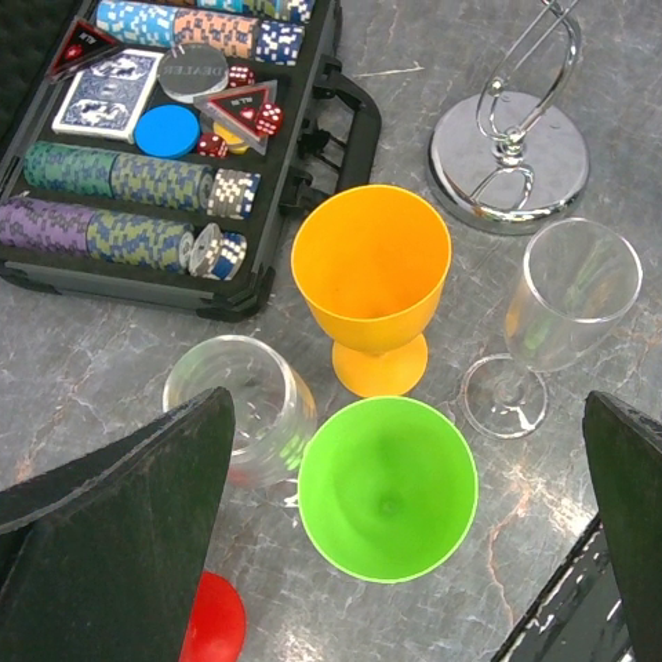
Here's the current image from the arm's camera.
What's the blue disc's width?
For the blue disc, the width is 0.050 m.
